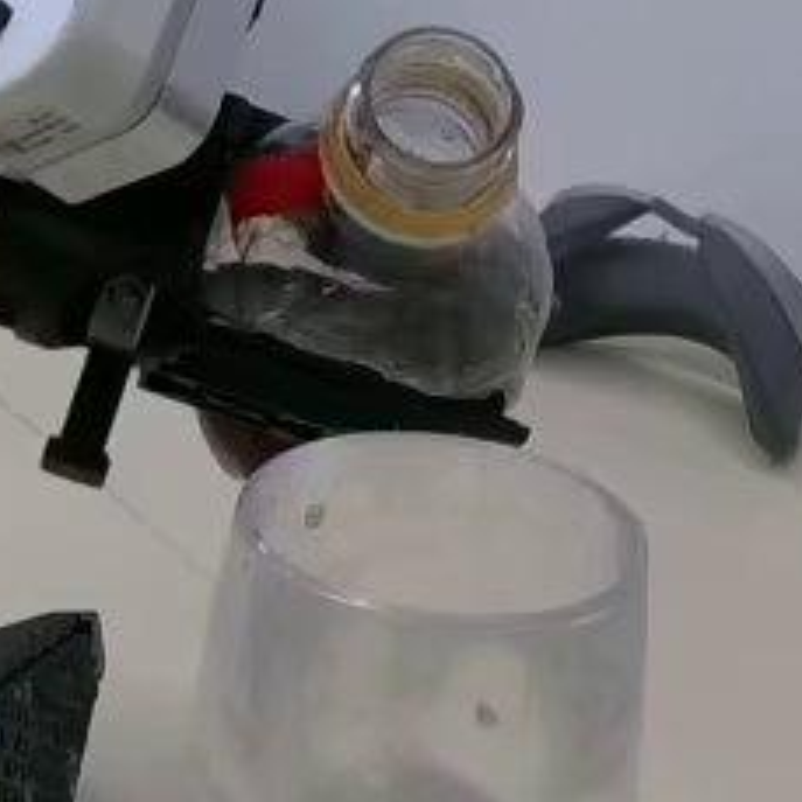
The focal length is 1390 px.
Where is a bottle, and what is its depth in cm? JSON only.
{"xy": [383, 243], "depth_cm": 23.4}
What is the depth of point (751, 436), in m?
0.642
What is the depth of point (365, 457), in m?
0.189
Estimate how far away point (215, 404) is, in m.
0.258
